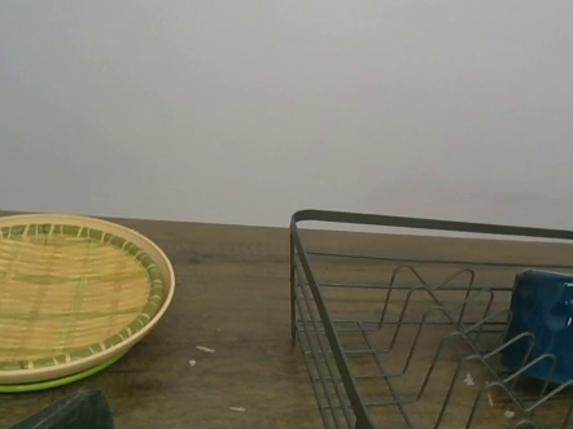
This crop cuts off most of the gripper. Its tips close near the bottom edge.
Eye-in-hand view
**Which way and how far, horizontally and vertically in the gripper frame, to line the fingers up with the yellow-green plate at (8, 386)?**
Left: 22.3 cm, then down: 16.0 cm.

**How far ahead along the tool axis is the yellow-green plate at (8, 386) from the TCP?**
18.7 cm.

